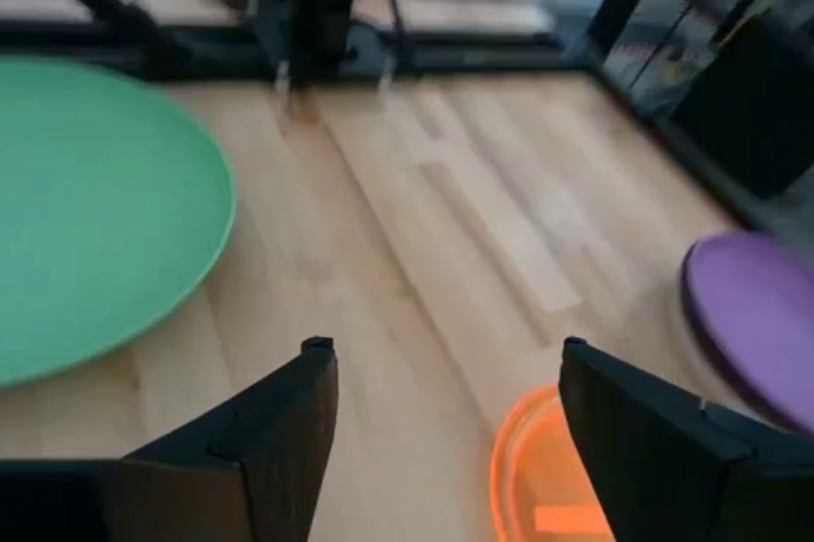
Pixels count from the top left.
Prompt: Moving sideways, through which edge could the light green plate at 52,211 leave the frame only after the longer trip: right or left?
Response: right

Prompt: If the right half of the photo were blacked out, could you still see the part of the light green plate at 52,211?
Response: yes

